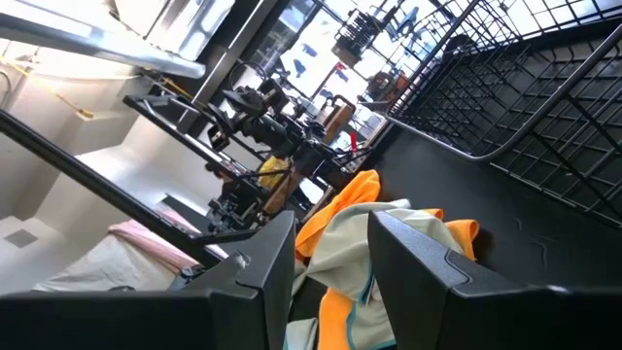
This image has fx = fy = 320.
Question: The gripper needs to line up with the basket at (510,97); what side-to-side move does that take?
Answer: 267 mm to the right

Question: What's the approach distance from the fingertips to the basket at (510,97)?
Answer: ~348 mm

